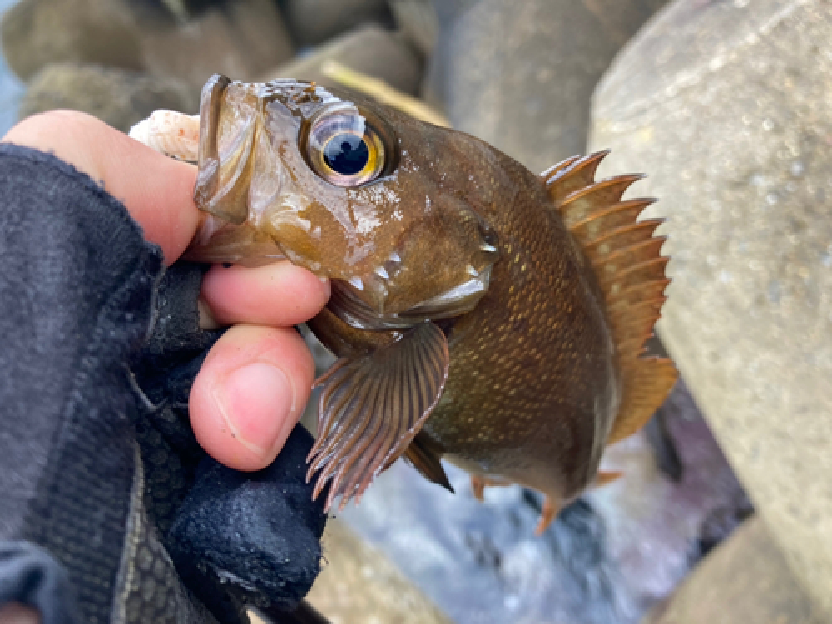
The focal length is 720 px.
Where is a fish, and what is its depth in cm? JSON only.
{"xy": [443, 288], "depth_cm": 12.4}
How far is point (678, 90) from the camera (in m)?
0.18
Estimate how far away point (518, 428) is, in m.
0.14
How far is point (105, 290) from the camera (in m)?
0.10
